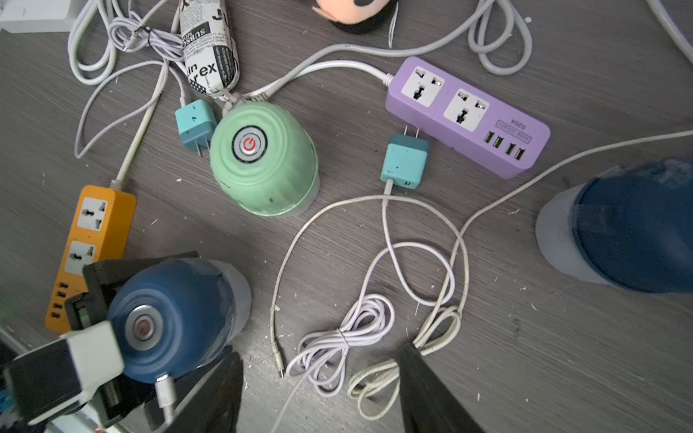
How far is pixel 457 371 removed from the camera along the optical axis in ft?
0.901

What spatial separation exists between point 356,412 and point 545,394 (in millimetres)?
177

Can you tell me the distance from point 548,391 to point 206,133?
430 millimetres

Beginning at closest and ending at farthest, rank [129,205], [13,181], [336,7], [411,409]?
[411,409] < [336,7] < [129,205] < [13,181]

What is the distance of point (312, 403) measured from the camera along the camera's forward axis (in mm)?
280

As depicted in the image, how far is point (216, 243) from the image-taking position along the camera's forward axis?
0.311m

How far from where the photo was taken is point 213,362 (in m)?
0.087

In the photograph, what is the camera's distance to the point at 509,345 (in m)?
0.274

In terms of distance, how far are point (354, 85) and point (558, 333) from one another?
321 millimetres

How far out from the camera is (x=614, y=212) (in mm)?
207

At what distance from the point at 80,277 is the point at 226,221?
0.172 metres

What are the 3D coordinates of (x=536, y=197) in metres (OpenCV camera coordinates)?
(0.193, -0.018, 0.291)

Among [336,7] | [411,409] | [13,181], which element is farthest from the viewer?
[13,181]

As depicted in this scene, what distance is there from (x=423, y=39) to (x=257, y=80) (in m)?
0.211

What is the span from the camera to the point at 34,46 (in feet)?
1.206

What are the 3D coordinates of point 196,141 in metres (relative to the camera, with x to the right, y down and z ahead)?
(-0.181, -0.084, 0.306)

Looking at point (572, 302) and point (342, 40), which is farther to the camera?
point (342, 40)

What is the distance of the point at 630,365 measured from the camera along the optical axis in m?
0.265

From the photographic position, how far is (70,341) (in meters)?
0.144

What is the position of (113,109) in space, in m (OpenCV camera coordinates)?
(-0.323, -0.138, 0.342)

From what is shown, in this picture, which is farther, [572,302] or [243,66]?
[243,66]

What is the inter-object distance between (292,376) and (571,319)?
0.279m

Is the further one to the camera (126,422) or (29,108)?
(29,108)
